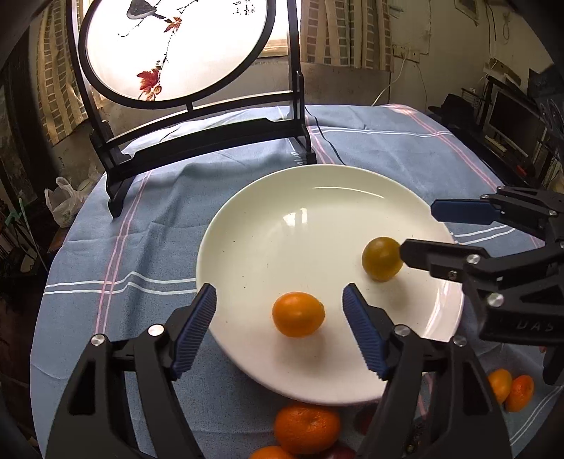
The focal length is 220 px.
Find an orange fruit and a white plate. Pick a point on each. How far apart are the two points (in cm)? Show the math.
Orange fruit: at (298, 314), depth ≈ 14.2 cm
White plate: at (246, 226), depth ≈ 23.2 cm
Difference in the image plane ≈ 7.9 cm
Depth difference = 23.2 - 14.2 = 9.0 cm
Straight-line distance = sqrt(difference in the image plane^2 + depth difference^2) = sqrt(7.9^2 + 9.0^2) = 12.0 cm
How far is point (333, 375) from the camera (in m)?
0.13
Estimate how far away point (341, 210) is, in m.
0.25
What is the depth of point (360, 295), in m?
0.10
